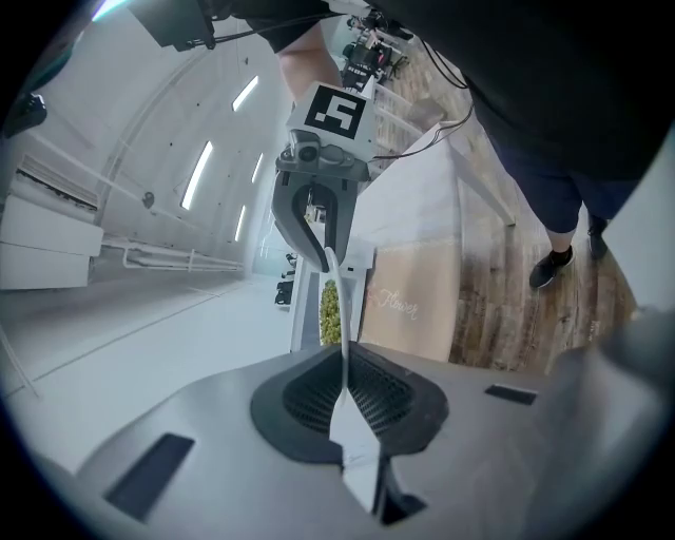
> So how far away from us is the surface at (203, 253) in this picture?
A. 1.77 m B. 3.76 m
B
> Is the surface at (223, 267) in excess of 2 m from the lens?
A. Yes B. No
A
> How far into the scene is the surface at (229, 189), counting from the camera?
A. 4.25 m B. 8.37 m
A
